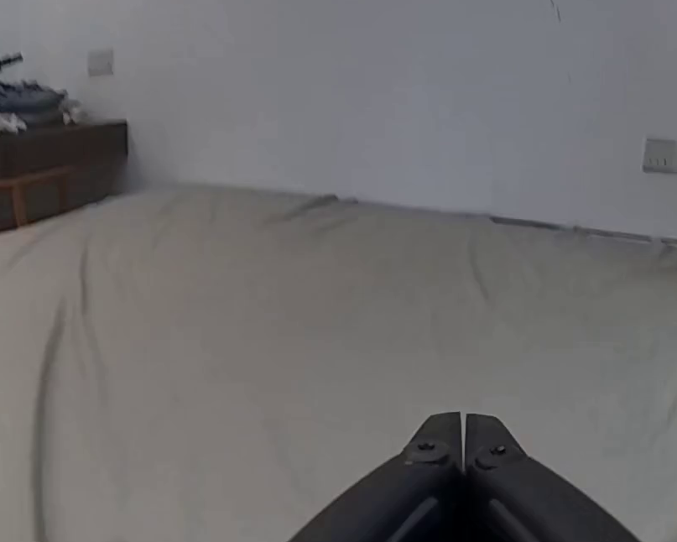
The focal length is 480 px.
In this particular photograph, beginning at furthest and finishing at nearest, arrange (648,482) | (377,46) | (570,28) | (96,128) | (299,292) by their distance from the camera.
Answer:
(96,128)
(377,46)
(570,28)
(299,292)
(648,482)

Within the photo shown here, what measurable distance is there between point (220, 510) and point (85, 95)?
6.697 feet

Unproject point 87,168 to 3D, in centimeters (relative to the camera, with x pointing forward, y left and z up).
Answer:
(173.6, 101.4, 36.8)

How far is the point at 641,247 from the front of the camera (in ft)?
3.64

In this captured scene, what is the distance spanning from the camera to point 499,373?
2.006ft

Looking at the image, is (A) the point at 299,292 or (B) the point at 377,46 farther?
(B) the point at 377,46

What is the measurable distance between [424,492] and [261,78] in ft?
5.36

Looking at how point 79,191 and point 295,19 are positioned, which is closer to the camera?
point 295,19

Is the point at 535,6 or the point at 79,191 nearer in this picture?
the point at 535,6

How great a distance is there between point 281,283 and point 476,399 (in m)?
0.47

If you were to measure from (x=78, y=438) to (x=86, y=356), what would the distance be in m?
0.19

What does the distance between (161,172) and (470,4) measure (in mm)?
1315

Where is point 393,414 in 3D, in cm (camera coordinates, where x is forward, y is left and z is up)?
(54.4, -5.9, -16.9)

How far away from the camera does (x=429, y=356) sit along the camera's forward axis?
0.66 meters

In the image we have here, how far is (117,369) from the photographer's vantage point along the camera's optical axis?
2.058 ft

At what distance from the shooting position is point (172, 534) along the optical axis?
38.3 cm

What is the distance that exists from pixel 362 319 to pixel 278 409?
0.852 feet

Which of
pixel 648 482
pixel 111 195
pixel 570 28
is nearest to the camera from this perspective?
pixel 648 482

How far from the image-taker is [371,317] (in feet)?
2.57

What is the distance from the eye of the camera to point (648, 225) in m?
1.20

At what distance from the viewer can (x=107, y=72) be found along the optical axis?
1801 millimetres

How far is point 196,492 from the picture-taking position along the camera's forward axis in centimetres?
43.4

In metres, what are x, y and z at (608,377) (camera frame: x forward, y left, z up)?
(0.574, -0.363, -0.157)
